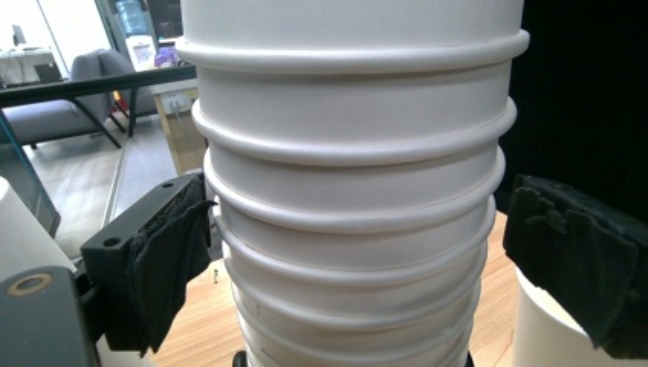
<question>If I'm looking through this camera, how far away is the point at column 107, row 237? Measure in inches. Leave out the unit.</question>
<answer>2.6</answer>
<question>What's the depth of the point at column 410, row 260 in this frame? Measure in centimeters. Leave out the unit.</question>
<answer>6.4</answer>
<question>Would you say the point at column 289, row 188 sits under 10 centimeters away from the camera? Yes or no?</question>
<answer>yes</answer>
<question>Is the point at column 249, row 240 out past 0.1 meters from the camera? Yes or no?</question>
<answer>no</answer>
